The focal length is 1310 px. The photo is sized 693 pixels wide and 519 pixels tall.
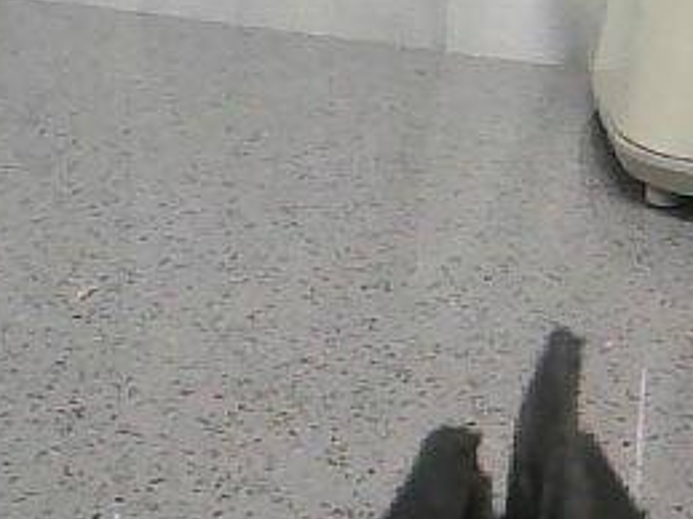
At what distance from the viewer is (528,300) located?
16.66 inches

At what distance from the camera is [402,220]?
489 millimetres

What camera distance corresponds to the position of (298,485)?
0.312 metres

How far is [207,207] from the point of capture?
0.486m

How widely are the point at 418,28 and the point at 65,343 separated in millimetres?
435

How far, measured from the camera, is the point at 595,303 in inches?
16.71

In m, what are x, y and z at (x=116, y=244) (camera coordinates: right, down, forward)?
(-0.075, -0.005, 0.447)

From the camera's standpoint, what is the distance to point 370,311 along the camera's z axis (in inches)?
16.10

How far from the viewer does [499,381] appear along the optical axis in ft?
1.210

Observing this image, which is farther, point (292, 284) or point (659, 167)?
point (659, 167)

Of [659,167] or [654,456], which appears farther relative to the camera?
[659,167]

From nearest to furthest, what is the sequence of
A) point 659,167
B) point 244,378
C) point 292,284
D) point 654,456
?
point 654,456
point 244,378
point 292,284
point 659,167

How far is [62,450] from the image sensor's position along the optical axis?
0.322 meters

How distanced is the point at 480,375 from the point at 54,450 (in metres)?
0.116

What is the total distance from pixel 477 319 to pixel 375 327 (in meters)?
0.034

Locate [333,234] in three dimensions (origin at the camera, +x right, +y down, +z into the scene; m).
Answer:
(-0.005, -0.009, 0.469)

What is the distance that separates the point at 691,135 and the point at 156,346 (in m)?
0.228

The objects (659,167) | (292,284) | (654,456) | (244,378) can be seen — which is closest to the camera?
(654,456)

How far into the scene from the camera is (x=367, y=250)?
45.7 cm

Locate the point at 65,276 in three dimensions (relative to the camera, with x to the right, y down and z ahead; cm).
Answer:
(-8.5, 0.5, 41.8)

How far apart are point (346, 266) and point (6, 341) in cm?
11.6

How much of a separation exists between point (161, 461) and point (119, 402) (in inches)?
1.27

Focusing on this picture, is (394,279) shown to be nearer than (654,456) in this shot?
No
